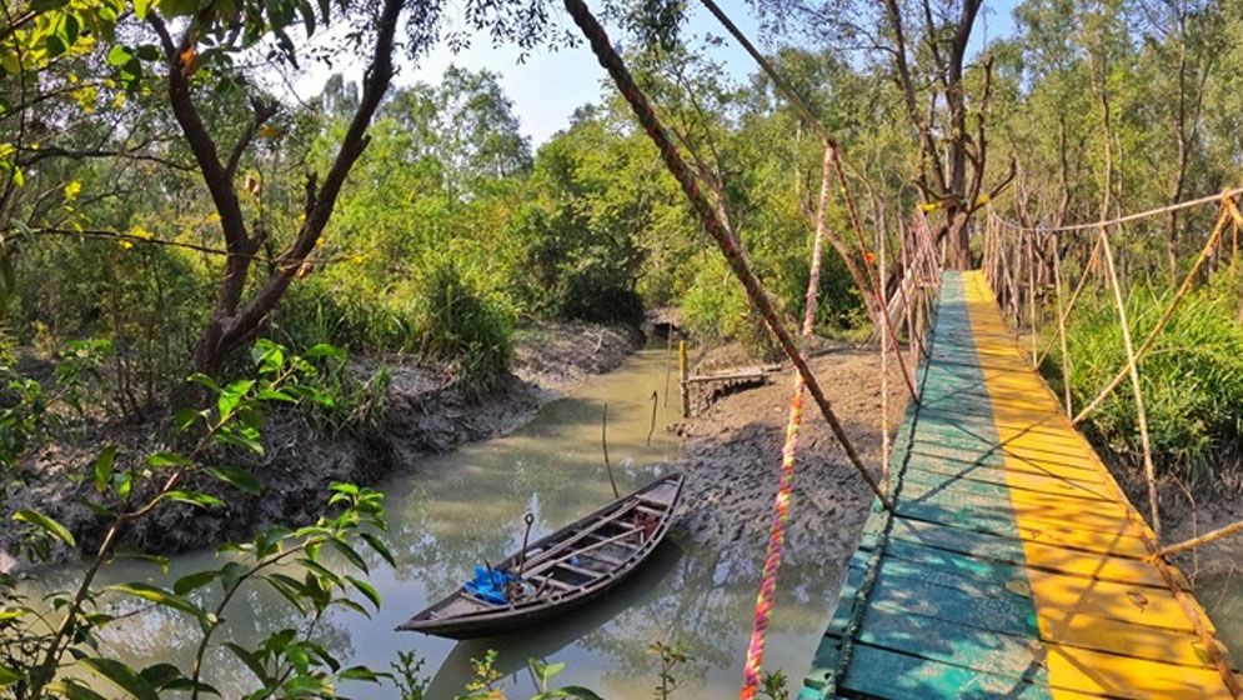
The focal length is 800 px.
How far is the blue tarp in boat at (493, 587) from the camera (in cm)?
468.8
